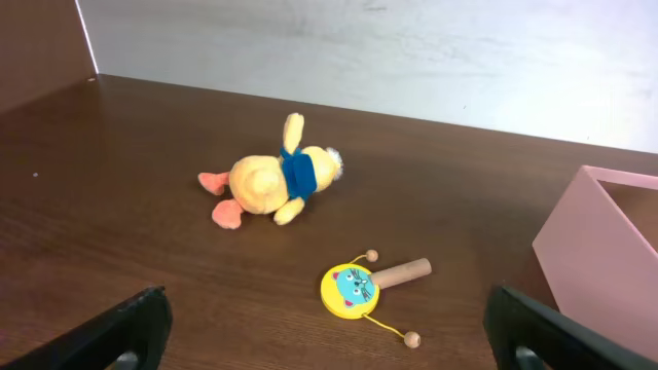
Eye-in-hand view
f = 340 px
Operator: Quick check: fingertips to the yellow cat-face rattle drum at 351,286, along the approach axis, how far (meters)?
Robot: approximately 0.146m
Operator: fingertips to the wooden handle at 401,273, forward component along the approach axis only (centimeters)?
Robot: approximately 16.3cm
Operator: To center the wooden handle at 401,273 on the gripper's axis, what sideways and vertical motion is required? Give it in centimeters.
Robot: 6.4cm to the right, then 13.0cm down
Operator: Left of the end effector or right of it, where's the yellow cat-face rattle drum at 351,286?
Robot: right
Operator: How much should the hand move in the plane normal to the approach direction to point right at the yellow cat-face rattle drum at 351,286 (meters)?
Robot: 0.018m to the right, then 0.128m down
